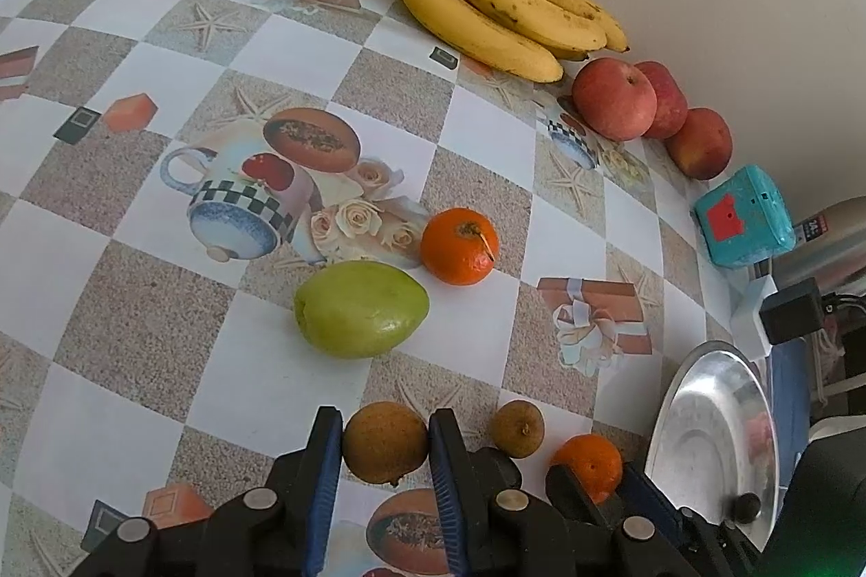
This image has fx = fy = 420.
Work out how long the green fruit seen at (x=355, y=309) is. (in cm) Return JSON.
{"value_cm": 5.3}
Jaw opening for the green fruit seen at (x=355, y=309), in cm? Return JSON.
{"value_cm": 3.7}
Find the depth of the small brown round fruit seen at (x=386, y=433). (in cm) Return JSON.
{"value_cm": 11.3}
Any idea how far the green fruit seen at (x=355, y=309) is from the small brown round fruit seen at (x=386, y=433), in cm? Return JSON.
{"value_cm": 5.4}
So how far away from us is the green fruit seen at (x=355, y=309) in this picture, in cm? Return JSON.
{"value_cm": 15.4}
